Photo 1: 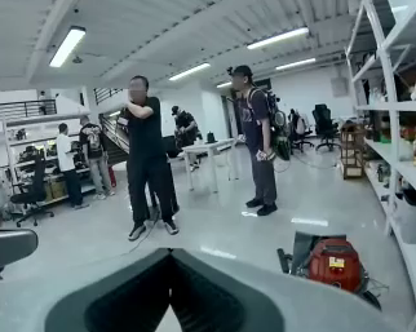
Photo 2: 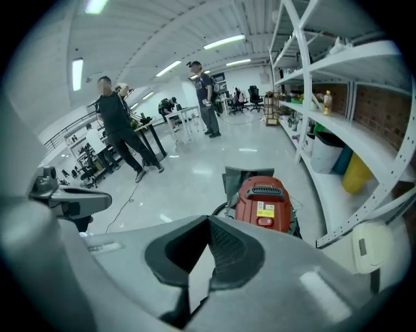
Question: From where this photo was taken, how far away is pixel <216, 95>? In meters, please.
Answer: 1.70

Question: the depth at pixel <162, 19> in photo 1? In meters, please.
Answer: 2.53

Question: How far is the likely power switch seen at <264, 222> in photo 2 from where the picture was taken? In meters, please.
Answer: 0.26

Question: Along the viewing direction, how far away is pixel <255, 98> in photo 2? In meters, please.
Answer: 3.77

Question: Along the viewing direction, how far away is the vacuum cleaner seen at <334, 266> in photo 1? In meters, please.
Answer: 0.71

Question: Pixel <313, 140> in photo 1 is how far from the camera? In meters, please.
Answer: 5.80

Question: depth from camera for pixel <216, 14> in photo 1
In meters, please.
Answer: 2.48

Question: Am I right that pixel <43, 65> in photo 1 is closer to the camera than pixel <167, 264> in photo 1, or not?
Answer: No

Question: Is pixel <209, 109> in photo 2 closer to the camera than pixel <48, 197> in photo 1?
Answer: Yes

